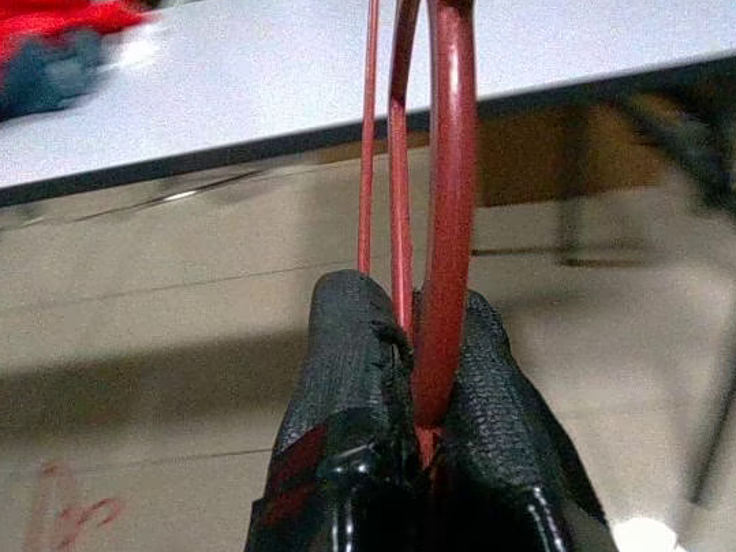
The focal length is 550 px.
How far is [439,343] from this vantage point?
6.1cm

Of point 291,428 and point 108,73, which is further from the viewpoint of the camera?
point 108,73

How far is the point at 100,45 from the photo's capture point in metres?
0.66

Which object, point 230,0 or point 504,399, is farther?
point 230,0

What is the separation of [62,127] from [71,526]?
2.534ft

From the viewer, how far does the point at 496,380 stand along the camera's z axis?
6.4 centimetres

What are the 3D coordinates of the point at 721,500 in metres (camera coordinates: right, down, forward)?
(0.524, 0.333, 0.840)

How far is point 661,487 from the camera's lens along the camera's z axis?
867 mm

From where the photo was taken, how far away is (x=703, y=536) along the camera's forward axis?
811 mm

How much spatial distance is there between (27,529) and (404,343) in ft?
3.95

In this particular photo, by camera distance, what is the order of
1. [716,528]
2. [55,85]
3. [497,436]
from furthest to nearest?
[716,528] → [55,85] → [497,436]

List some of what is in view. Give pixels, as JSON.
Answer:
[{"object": "red hanger", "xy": [445, 135]}]

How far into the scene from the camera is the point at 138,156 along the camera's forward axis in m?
0.46

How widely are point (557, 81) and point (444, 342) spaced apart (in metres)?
0.42

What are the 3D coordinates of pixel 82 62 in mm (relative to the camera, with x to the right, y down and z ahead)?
(-309, -231, 577)

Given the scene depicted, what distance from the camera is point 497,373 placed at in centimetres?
6.5

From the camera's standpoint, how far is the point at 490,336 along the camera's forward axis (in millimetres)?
73

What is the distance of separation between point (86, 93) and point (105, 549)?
2.504 feet
